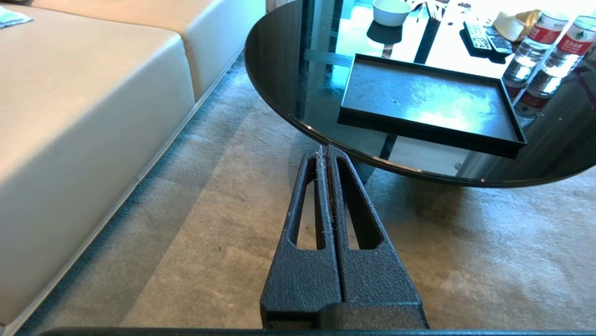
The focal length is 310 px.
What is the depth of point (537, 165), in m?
0.563
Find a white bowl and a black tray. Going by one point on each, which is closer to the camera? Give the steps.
White bowl: at (394, 14), depth ~ 92.9 cm
Black tray: at (415, 101), depth ~ 67.1 cm
Comparison: 67.1 < 92.9
Closer to the camera: black tray
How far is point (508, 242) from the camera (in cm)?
94.9
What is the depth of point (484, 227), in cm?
98.3
